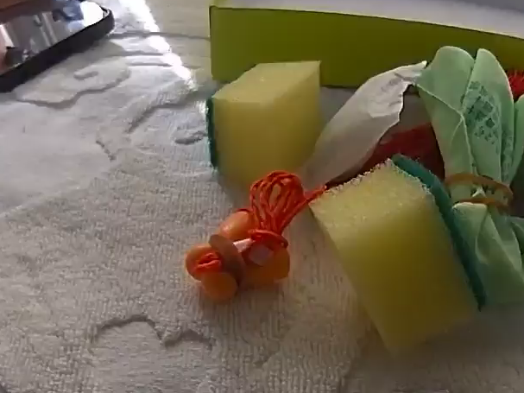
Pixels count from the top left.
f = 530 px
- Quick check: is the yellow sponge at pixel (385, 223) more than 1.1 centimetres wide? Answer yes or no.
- yes
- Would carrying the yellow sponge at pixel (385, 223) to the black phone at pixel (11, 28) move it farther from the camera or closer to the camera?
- farther
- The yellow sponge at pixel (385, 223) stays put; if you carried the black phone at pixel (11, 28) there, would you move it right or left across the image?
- right
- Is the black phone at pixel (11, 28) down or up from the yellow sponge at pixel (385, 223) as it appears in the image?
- up
